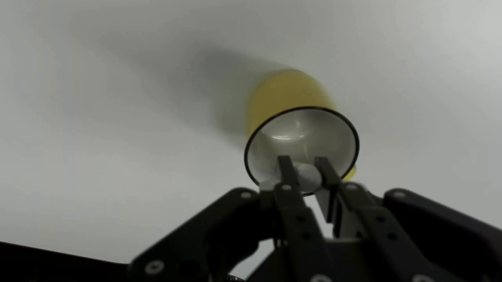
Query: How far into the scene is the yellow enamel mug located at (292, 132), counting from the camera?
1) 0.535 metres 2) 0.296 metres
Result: 2
